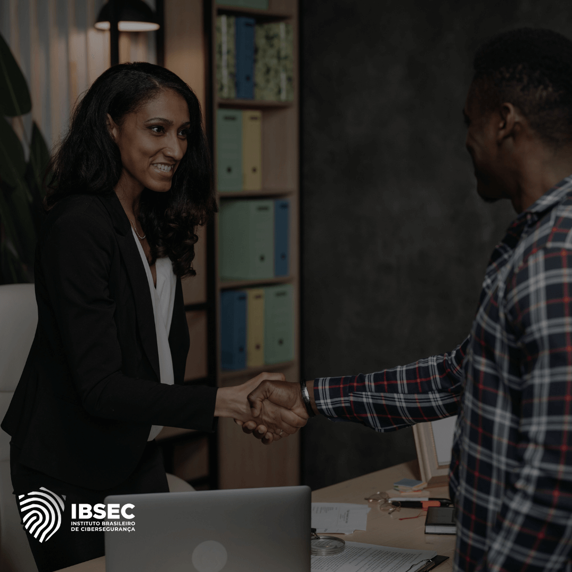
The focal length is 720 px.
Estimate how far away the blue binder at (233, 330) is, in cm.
341.4
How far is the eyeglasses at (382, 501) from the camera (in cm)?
175.5
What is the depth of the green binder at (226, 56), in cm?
324.0
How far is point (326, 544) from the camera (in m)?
1.450
